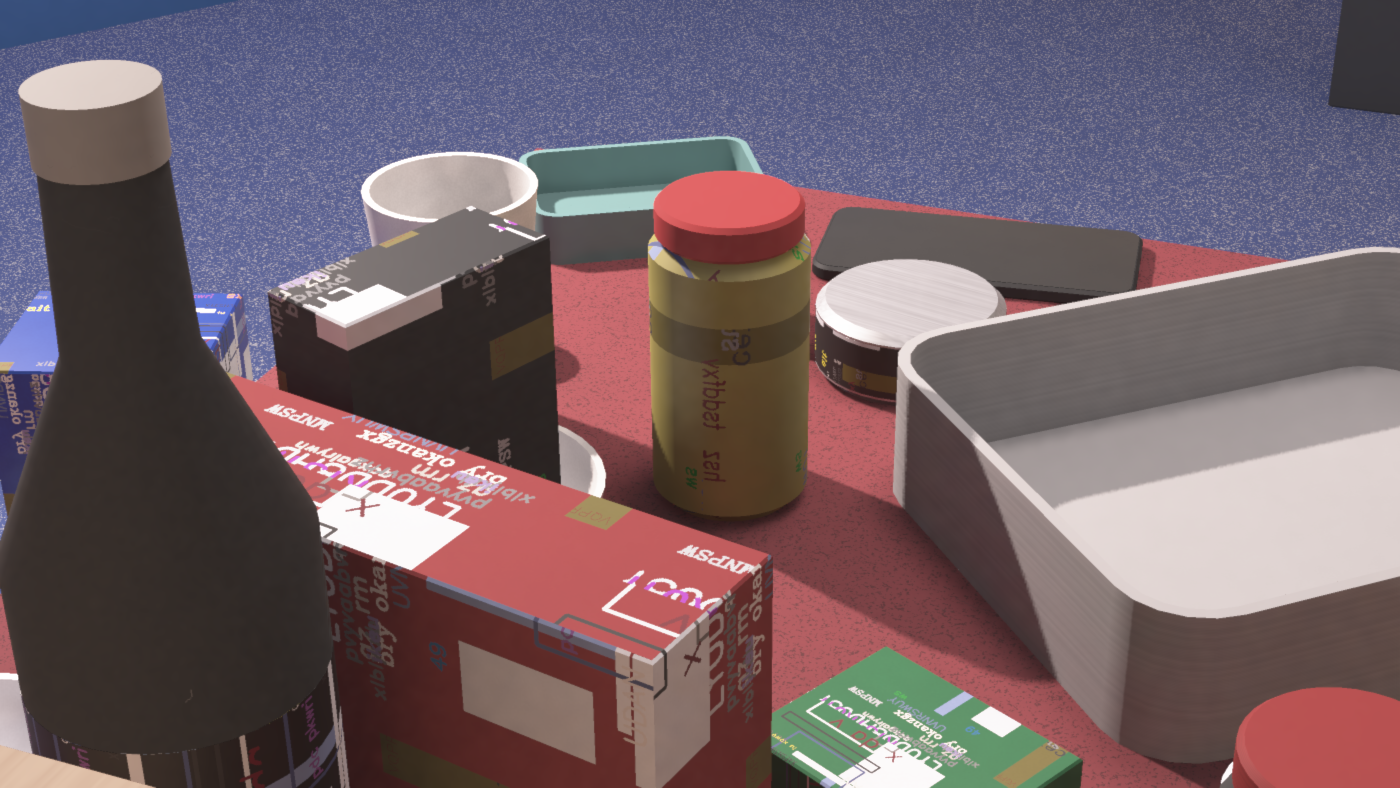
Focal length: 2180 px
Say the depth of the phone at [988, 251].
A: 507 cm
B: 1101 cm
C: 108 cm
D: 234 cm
C
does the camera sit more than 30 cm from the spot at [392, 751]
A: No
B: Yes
B
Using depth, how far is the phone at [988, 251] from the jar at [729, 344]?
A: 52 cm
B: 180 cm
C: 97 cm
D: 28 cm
D
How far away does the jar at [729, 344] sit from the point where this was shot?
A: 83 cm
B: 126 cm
A
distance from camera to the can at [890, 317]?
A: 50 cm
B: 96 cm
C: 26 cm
B
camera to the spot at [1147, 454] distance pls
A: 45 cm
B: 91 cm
B
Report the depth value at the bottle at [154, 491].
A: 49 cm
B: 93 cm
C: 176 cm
A
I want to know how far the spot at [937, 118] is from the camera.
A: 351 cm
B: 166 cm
A
